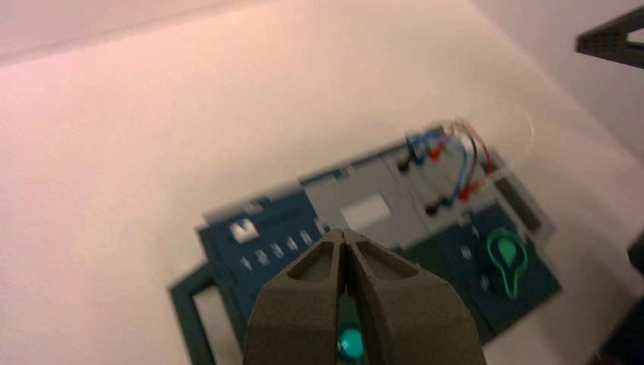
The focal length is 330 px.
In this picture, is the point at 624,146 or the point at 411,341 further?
the point at 624,146

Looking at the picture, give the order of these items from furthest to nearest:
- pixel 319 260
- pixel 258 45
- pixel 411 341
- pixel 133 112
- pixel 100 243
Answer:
pixel 258 45, pixel 133 112, pixel 100 243, pixel 319 260, pixel 411 341

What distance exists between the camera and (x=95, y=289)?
0.346 m

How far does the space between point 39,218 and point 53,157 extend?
0.267 feet

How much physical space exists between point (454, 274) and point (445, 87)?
364mm

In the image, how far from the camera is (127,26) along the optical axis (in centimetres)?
49.9

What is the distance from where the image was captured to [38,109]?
0.429 metres

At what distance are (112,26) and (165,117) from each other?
17.6 centimetres

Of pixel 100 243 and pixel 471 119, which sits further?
pixel 471 119

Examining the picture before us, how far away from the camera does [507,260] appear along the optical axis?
0.318m

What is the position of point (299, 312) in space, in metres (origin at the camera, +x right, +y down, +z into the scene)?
(-0.005, 0.029, 0.073)

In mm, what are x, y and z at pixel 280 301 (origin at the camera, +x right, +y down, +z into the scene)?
(-9, 27, 77)

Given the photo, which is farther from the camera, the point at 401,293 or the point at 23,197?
the point at 23,197

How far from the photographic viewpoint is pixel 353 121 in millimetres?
504

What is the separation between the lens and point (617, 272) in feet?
1.500

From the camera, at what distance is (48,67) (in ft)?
1.509

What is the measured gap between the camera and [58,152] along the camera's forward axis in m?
0.407

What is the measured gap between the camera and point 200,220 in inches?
15.65

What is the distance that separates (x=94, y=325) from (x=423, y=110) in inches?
20.51

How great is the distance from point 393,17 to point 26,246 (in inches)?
26.23

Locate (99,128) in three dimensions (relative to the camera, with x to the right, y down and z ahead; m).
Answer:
(-0.293, -0.074, 0.430)

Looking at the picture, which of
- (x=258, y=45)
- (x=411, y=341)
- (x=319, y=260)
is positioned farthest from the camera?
(x=258, y=45)

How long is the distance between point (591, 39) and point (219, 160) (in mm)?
407
